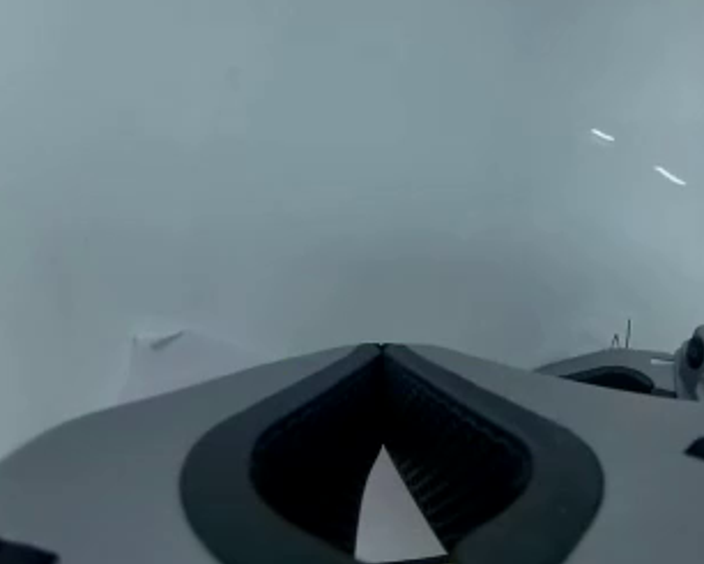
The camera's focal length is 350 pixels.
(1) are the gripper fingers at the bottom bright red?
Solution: No, the gripper fingers are grey with dark inner edges.
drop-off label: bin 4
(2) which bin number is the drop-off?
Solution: The drop-off is bin 4.
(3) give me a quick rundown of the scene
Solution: A grey and black gripper fills the bottom of the view, with its fingertips meeting near the middle. Behind it is a mostly bare, pale grey-blue surface with two short bright streaks on the upper right. There's a pale, folded-looking thing at the left and part of some grey and black equipment at the right edge.
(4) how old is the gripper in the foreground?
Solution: Can't tell the gripper's age from a photo.
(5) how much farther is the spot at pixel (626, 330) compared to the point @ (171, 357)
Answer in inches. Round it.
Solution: 2
